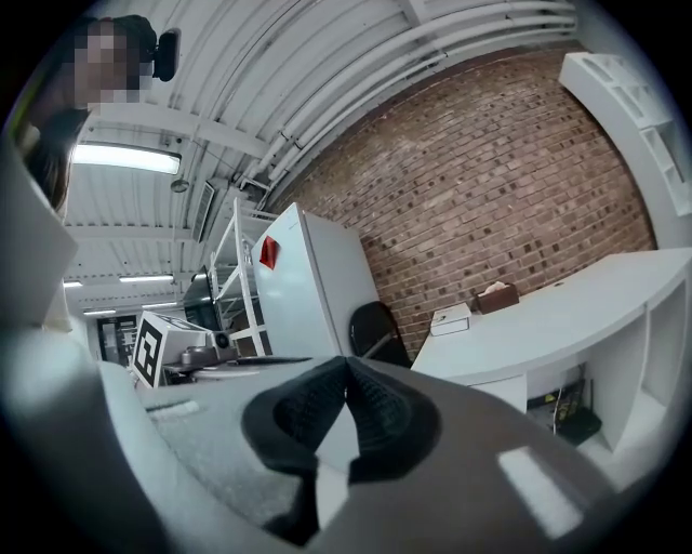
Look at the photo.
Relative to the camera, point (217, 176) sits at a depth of 1599 millimetres.
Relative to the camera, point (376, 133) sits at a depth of 1121 millimetres.
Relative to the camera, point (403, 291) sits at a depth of 1062 millimetres.
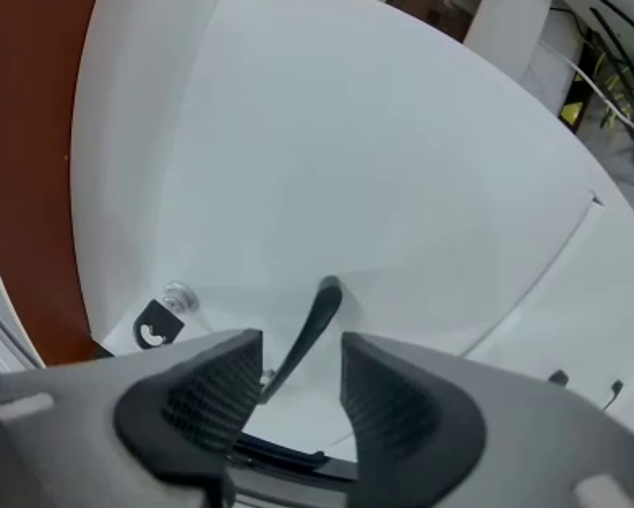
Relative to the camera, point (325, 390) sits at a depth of 159 millimetres.
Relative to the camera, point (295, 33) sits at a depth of 65 millimetres.
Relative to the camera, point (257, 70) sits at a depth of 73 millimetres.
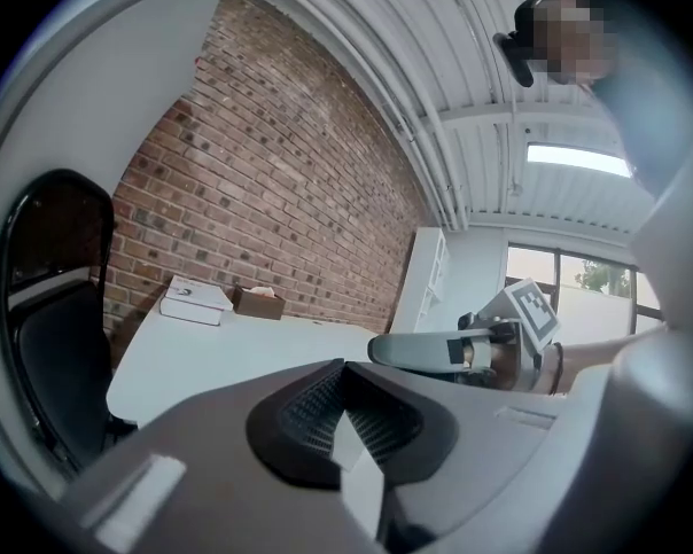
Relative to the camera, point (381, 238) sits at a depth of 1502 millimetres.
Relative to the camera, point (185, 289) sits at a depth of 414 millimetres.
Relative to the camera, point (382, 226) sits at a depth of 1488 millimetres.
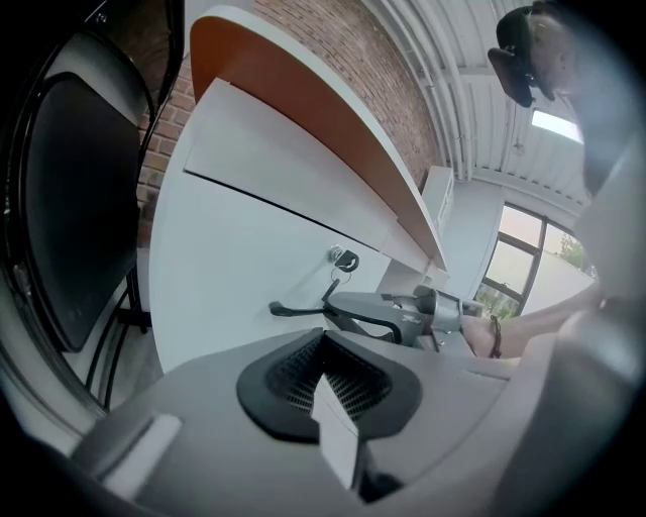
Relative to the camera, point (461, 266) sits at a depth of 2039 millimetres.
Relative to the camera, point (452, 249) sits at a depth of 2155 millimetres.
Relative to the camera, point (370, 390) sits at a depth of 60 millimetres.
